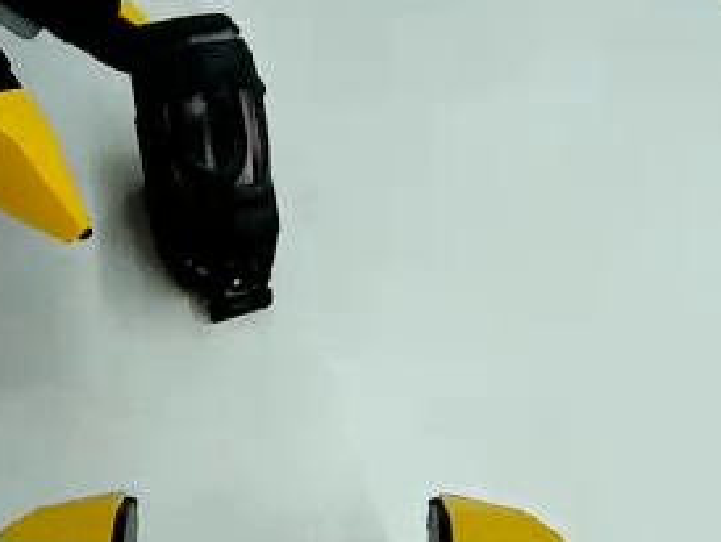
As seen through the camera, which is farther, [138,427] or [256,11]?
[256,11]

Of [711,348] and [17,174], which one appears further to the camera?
[711,348]

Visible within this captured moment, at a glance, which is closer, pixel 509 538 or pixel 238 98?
pixel 509 538

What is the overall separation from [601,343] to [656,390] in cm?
3.1

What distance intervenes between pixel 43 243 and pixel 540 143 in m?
0.262

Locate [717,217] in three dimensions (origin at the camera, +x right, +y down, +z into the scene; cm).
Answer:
(21.2, -2.6, 28.0)

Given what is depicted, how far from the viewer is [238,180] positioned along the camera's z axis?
0.185m

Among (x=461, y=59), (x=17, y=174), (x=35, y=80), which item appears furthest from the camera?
(x=461, y=59)

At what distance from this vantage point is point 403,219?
244 millimetres

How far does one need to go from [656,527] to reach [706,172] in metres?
0.246

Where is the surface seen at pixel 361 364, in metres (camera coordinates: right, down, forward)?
(0.001, 0.032, 0.192)

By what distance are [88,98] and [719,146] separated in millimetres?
432

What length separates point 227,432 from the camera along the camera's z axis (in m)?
0.168

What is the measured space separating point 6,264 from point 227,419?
0.389ft

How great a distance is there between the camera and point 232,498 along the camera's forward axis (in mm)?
153

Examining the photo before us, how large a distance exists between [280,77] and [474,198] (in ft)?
0.469

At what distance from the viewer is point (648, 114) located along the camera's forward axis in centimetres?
35.1

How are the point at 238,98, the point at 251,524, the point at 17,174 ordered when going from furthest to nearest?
1. the point at 238,98
2. the point at 251,524
3. the point at 17,174

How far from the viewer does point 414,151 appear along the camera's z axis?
0.922ft

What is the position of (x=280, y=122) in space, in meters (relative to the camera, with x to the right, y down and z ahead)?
(-0.042, -0.079, 0.286)

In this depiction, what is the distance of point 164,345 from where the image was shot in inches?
7.32

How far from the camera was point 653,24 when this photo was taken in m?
0.507

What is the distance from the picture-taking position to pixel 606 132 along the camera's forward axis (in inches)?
12.64
